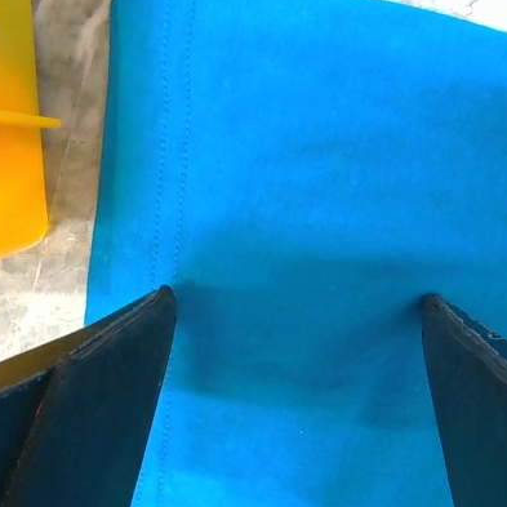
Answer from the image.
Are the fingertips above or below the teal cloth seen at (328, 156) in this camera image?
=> below
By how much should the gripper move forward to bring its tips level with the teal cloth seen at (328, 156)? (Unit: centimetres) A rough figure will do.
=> 3
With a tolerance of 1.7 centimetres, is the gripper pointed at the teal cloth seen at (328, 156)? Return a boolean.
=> false
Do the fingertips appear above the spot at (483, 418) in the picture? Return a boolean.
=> true
